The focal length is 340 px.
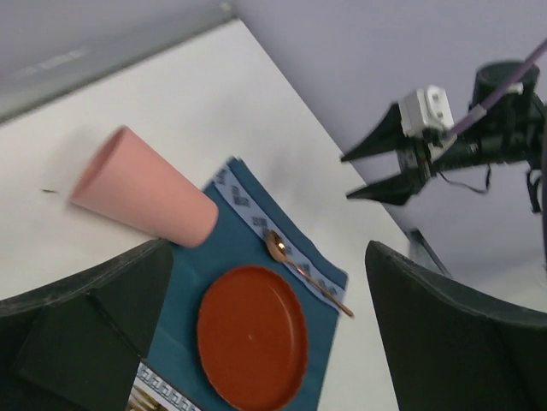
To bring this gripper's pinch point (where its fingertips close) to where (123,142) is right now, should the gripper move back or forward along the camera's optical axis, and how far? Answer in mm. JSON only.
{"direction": "forward", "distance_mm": 152}

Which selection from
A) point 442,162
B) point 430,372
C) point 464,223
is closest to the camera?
point 430,372

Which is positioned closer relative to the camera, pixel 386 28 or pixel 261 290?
pixel 261 290

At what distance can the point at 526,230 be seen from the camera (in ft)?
2.772

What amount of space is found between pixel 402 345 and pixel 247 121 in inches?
21.19

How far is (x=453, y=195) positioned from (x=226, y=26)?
2.204 ft

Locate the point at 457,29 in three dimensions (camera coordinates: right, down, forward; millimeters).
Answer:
(347, -344, 636)

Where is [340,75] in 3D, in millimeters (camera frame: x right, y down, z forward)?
(145, -304, 764)

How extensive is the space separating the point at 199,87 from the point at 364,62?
1.279 feet

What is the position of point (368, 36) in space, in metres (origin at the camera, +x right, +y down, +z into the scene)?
(0.192, -0.360, 0.694)

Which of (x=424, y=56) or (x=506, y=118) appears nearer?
(x=506, y=118)

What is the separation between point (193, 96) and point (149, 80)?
0.073 metres

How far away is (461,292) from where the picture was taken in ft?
0.283

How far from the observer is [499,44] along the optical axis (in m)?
0.628

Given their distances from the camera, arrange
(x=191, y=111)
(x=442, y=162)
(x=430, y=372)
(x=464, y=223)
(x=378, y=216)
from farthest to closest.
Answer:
1. (x=464, y=223)
2. (x=378, y=216)
3. (x=191, y=111)
4. (x=442, y=162)
5. (x=430, y=372)

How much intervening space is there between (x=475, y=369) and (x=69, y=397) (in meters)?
0.094

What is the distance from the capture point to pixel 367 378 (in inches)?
22.00

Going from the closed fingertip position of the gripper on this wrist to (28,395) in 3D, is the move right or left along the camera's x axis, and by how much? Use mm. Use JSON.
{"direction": "left", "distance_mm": 49}

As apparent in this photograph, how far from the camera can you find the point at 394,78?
729 mm

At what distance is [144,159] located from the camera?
31.6cm

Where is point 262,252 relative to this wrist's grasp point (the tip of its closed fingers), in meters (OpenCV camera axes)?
(-0.017, 0.048, 0.346)

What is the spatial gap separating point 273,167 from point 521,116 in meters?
0.364

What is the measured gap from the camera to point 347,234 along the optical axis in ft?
2.274

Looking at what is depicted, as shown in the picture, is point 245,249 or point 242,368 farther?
point 245,249

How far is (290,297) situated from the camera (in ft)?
1.571

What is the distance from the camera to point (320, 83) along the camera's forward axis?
79.0 centimetres

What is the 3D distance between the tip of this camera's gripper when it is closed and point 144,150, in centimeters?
22.3
